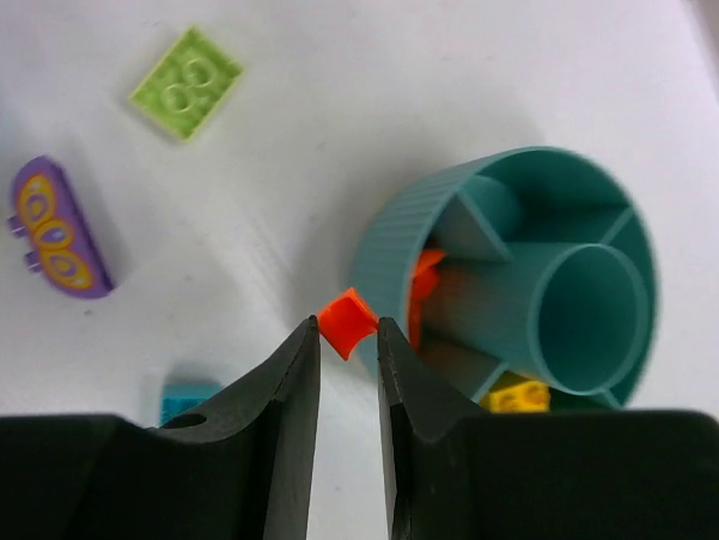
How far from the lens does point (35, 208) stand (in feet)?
0.642

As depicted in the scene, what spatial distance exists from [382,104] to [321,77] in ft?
0.130

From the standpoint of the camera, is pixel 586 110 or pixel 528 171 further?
pixel 586 110

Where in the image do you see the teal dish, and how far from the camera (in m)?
[395, 234], 0.220 m

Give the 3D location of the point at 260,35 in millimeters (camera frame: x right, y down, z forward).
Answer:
(-54, -127, 255)

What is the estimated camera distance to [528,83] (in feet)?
1.052

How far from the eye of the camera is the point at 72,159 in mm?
226

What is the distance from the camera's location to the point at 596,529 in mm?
29

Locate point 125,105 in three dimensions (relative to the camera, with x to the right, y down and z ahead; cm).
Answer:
(-11.6, -8.1, 23.3)

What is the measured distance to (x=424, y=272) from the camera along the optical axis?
25.1cm

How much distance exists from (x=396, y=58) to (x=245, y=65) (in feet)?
0.299

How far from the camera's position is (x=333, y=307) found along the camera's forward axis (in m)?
0.147

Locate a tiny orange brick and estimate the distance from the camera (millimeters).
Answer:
[347, 320], 146 millimeters

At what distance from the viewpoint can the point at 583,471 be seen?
3.1 cm

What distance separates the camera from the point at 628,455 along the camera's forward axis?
0.103ft

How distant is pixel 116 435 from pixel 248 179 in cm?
23.5

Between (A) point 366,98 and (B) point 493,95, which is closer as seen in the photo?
(A) point 366,98

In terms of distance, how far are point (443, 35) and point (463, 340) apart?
19.2 centimetres

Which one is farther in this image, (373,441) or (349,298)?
(373,441)
